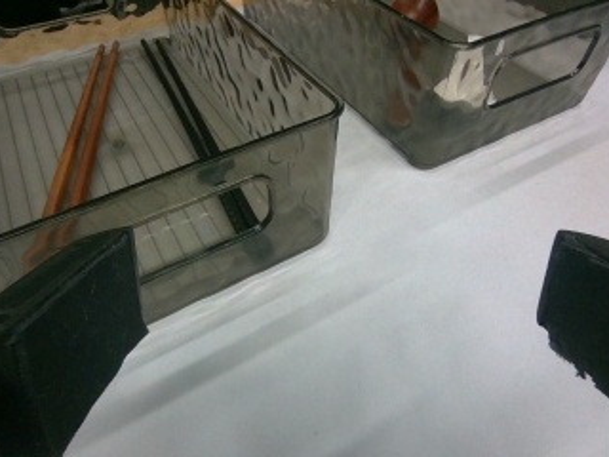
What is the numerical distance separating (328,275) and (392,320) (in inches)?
1.45

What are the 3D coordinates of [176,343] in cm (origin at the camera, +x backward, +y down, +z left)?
(-17.6, 4.9, 5.5)

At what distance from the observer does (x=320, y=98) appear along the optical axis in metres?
0.167

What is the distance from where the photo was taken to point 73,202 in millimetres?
219

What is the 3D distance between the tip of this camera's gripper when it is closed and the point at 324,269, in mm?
88

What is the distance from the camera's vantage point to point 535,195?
0.233 meters

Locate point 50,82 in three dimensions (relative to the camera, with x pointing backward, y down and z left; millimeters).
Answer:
(-304, -108, 189)

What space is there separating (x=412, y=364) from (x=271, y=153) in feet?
0.338

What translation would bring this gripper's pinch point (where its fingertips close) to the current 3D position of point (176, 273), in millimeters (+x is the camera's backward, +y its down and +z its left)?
(-54, 11, 61)

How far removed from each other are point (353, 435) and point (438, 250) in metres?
0.099

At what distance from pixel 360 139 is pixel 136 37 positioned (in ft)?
0.706

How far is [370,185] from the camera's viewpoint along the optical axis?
0.781 ft

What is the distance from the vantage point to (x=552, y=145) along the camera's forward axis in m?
0.261

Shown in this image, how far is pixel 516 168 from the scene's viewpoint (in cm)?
24.8

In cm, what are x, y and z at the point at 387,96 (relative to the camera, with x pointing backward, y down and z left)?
(-24.3, -7.8, -4.9)

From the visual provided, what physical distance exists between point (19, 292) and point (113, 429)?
0.115 m

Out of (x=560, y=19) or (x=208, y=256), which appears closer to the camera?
(x=208, y=256)

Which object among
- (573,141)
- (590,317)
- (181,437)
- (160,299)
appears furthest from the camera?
(573,141)

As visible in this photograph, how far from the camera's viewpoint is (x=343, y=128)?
27.1 centimetres

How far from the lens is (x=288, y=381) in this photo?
0.166 m

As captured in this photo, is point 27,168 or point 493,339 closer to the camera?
point 493,339

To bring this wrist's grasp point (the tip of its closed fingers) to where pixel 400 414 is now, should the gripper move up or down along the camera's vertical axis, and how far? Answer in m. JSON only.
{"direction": "down", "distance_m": 0.063}

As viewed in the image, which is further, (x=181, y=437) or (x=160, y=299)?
(x=160, y=299)

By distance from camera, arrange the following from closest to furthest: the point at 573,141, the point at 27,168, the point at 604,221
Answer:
the point at 604,221, the point at 27,168, the point at 573,141

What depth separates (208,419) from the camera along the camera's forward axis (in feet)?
0.512

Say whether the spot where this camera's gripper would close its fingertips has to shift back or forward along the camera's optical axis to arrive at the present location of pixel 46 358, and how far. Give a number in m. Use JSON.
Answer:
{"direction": "back", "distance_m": 0.053}
